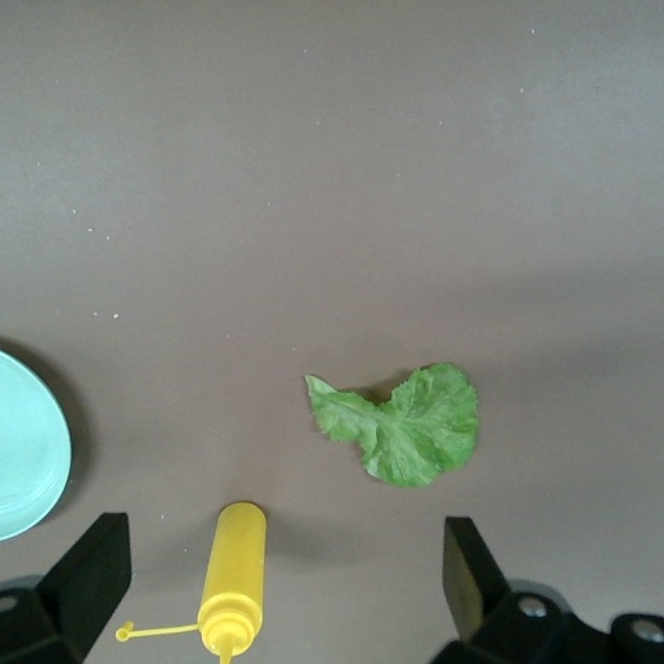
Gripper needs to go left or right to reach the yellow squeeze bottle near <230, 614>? Left, judging by the image.
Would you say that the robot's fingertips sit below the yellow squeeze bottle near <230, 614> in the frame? Nope.
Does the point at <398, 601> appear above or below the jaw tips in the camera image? The point at <398, 601> appears below the jaw tips in the camera image.
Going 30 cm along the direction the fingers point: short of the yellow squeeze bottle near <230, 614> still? nope
